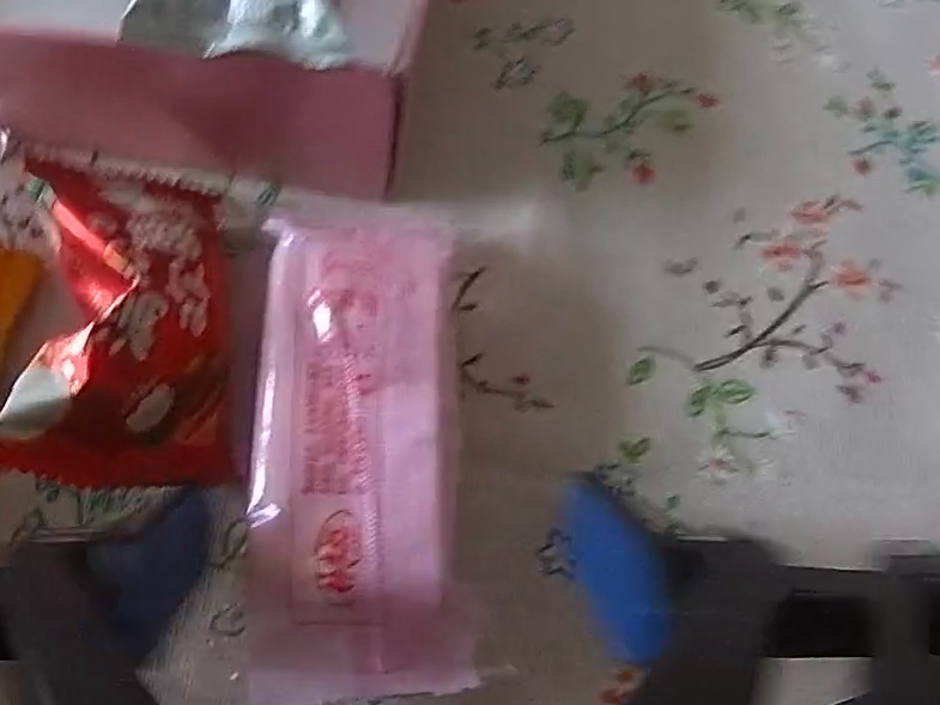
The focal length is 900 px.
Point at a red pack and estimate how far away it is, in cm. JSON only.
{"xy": [129, 338], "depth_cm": 15.3}
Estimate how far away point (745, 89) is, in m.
0.228
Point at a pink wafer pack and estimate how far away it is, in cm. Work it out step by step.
Position in the image: (357, 409)
Edges: (250, 461), (457, 450)
Span in the image = √((457 - 250)² + (461 - 450)²) = 207 px
True span ≈ 3.6 cm
Depth = focal length · true span / span in the image = 900 · 3.6 / 207 = 15.7 cm
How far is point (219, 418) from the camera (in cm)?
17.1
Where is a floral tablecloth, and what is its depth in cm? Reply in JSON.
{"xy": [811, 231], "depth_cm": 20.5}
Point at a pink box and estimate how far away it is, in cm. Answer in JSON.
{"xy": [10, 76], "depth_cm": 18.4}
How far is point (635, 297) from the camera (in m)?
0.194
